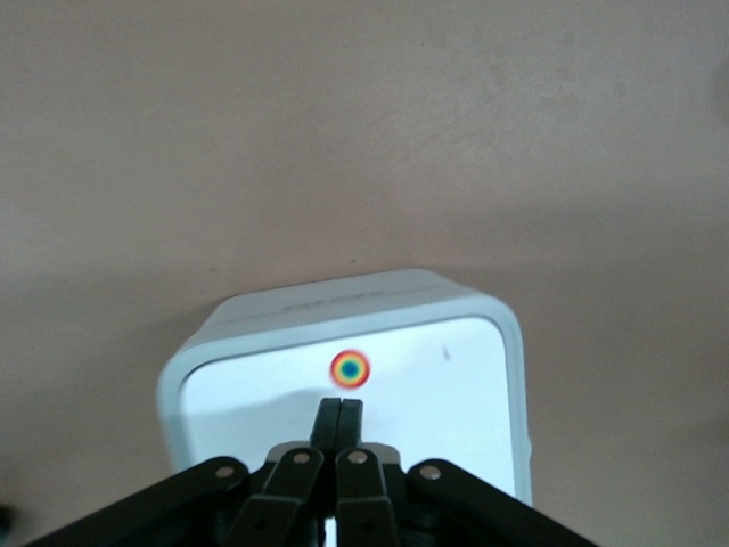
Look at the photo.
Question: Given the spot at (66, 166) and the small white cube-shaped plastic bin @ (456, 376), return the one farther from the camera.
Answer: spot at (66, 166)

Question: Estimate the true distance between the small white cube-shaped plastic bin @ (456, 376) and the spot at (66, 166). Give it in centimeters.
Answer: 24.5

Question: Depth estimate for the spot at (344, 321), please. Give it in centimeters.
Answer: 17.3

